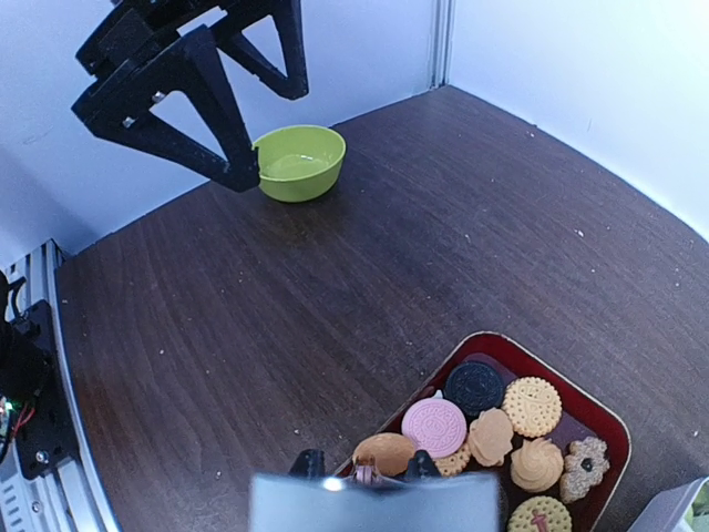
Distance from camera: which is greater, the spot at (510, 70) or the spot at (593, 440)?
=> the spot at (510, 70)
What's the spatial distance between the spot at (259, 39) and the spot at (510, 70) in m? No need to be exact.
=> roughly 0.41m
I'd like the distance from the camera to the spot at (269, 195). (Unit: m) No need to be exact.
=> roughly 0.40m
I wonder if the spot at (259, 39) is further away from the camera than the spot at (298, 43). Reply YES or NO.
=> YES
